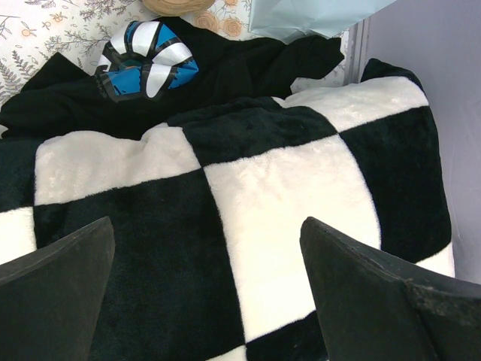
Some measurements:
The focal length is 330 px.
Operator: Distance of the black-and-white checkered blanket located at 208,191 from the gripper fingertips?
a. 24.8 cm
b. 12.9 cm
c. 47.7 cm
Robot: b
